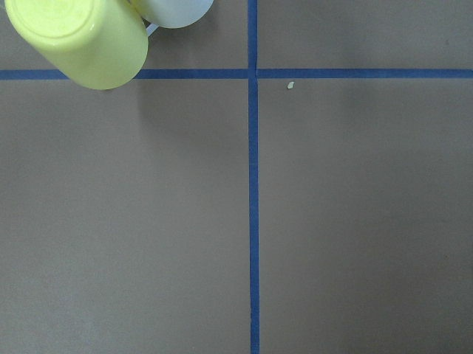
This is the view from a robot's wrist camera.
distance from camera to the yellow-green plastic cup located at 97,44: 8 inches
